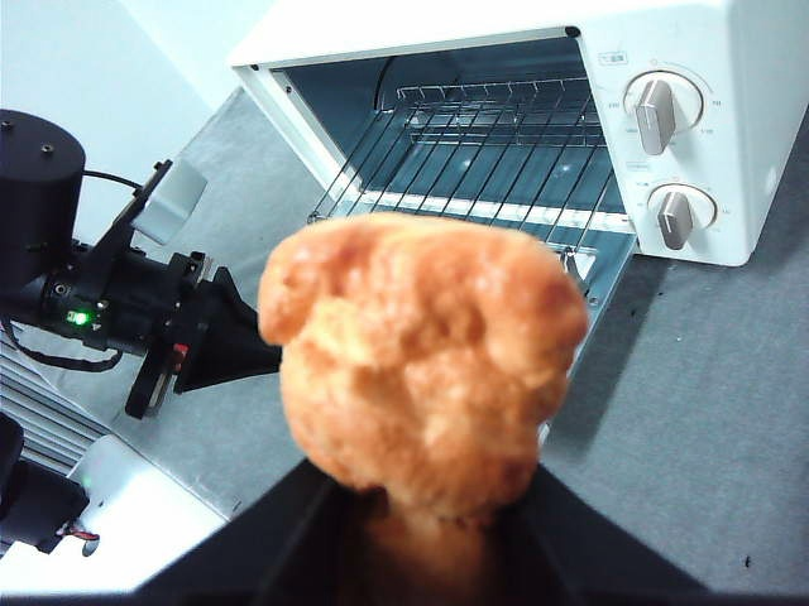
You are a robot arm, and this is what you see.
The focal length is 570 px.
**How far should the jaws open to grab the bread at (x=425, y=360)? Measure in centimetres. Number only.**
4.4

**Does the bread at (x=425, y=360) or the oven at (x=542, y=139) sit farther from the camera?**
oven

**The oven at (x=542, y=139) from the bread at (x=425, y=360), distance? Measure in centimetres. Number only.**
47.7

